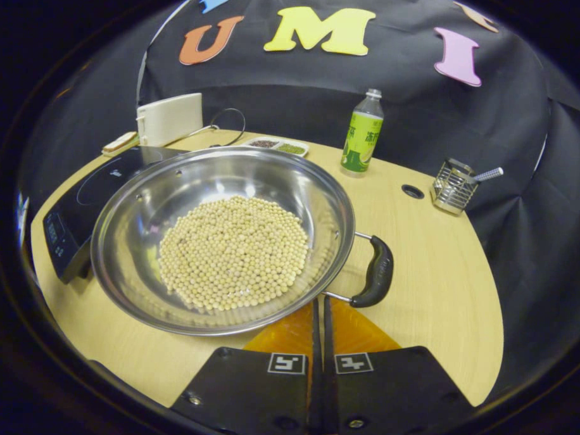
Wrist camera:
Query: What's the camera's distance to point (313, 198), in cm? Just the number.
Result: 23.5
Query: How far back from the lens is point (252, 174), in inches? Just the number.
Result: 10.8
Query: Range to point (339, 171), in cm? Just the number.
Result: 43.0
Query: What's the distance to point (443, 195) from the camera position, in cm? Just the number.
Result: 32.6
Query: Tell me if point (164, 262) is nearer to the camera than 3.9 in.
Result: no
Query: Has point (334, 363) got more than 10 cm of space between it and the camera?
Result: no
